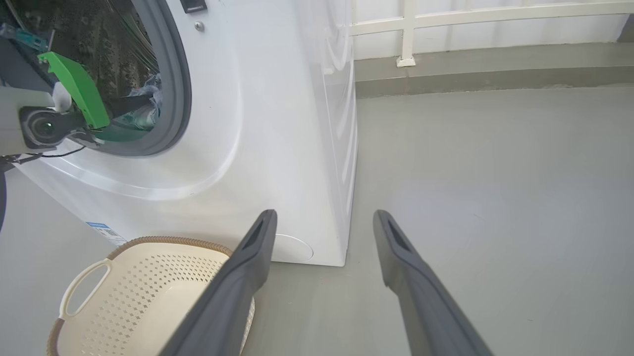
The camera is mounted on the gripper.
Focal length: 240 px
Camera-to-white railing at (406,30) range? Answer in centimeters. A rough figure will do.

around 87 centimeters

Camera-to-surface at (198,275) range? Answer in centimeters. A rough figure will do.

around 48 centimeters

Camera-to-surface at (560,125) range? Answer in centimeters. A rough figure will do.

around 67 centimeters

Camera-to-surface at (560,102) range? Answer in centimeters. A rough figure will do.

around 74 centimeters

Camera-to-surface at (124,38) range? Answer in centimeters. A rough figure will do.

around 51 centimeters

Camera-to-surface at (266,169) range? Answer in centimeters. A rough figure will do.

around 30 centimeters

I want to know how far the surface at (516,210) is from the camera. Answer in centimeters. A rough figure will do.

around 49 centimeters

